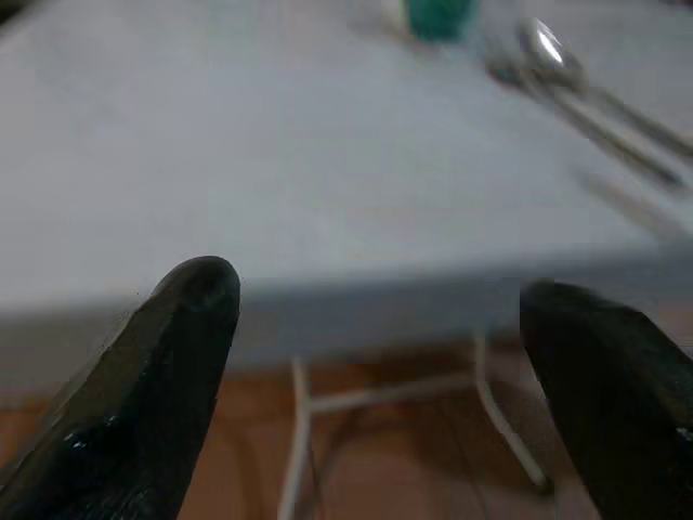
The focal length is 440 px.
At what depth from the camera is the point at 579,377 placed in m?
0.076

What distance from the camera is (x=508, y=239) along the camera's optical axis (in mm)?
170

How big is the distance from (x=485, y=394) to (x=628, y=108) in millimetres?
681

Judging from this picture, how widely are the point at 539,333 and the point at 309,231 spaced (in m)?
0.095

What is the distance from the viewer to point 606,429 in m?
0.068

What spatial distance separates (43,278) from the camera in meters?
0.137

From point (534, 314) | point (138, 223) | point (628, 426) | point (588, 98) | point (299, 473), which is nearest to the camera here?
point (628, 426)

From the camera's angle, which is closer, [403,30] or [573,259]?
[573,259]

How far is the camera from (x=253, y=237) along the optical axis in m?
0.159

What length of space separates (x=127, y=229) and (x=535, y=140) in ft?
0.661

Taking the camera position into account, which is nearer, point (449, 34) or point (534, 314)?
point (534, 314)

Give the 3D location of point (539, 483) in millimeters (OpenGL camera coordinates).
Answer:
(344, -422, -812)

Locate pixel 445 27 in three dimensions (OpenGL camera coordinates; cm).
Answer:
(7.2, 18.1, -34.6)

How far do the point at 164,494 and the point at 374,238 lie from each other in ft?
0.371

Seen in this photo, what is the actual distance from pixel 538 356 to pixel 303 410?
0.731m

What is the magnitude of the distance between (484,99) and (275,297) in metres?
0.203

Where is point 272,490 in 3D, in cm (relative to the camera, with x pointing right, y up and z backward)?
(-15.2, -43.1, -80.6)

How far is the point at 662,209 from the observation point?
194mm

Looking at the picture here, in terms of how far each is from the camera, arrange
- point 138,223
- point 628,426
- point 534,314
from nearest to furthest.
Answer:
point 628,426, point 534,314, point 138,223

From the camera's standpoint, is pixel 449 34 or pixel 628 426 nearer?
pixel 628 426

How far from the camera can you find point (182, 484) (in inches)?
2.87

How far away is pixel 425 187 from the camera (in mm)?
193

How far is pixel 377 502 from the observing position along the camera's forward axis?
806mm
